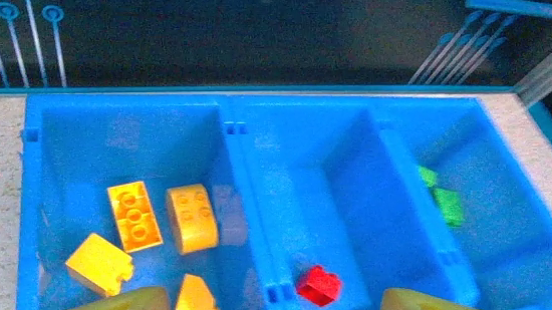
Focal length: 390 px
If the aim is to nudge the red lego near <320, 286> so it ends up further from the yellow brick near <191, 214>, should the gripper contact the red lego near <320, 286> on its right or left side from the camera's perspective?
[A] left
[B] right
A

After a quarter turn counterclockwise, is the green brick near <447, 199> below or above the red lego near <320, 286>?
[A] below
[B] above
B

Is the green brick near <447, 199> closer to the image's left edge than to its right edge?
[A] no
[B] yes
A

Relative to the yellow brick near <191, 214>, which way, left or right in the camera view, is the gripper's sideways misalignment?
[A] left
[B] right
B

